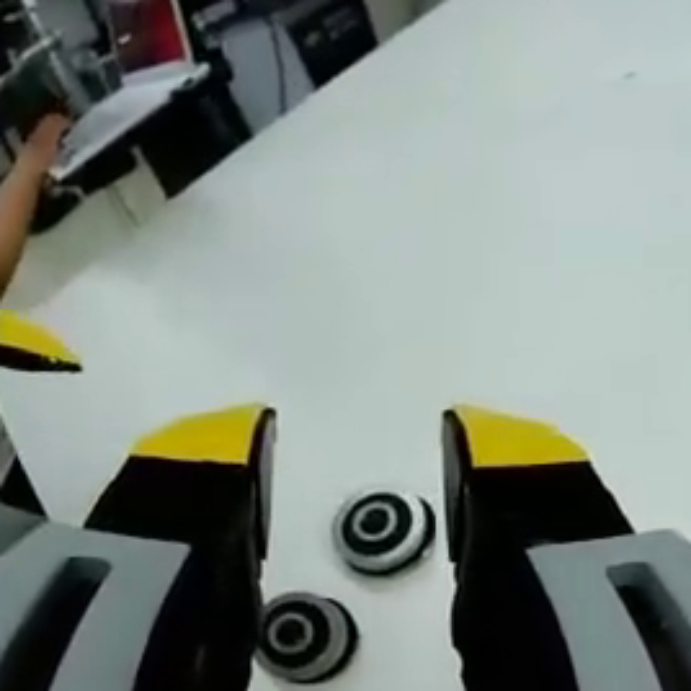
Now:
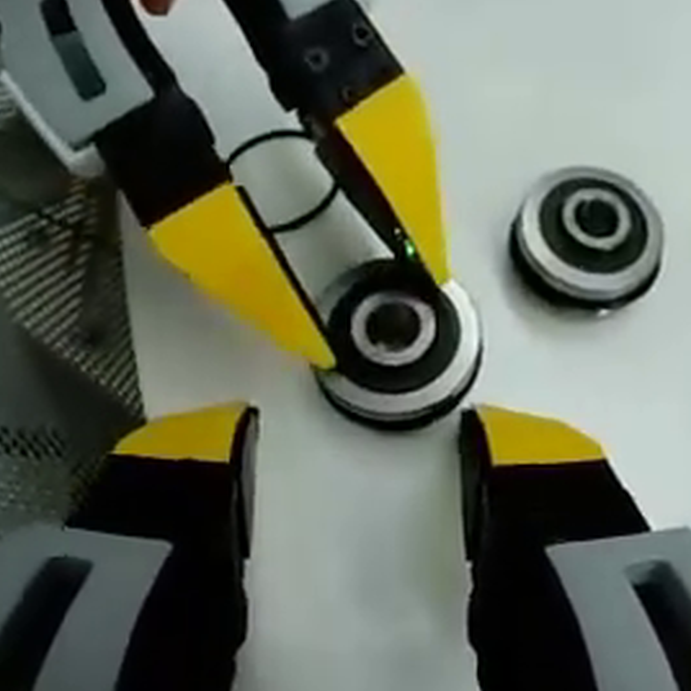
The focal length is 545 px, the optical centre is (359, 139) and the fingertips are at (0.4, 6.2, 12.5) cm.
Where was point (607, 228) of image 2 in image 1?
[383, 523]
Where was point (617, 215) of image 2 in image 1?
[386, 512]
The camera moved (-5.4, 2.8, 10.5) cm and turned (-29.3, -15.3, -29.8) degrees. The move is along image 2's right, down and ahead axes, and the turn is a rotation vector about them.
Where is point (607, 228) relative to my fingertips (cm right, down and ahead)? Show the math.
Same point in image 1: (383, 523)
Lens distortion: too large to triangulate
Depth ≈ 13.4 cm
Right of the camera ≈ 6.6 cm
Down from the camera ≈ 2.4 cm
From the fingertips = (right, down, depth) - fingertips = (6.6, 2.4, 13.4) - (0.4, 6.2, 12.5) = (6.2, -3.8, 0.9) cm
Is that point where the fingertips would close? no
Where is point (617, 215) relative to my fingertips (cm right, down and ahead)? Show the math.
Same point in image 1: (386, 512)
Lens distortion: too large to triangulate
Depth ≈ 13.4 cm
Right of the camera ≈ 6.9 cm
Down from the camera ≈ 2.0 cm
From the fingertips = (right, down, depth) - fingertips = (6.9, 2.0, 13.4) - (0.4, 6.2, 12.5) = (6.5, -4.2, 0.9) cm
Is that point where the fingertips would close? no
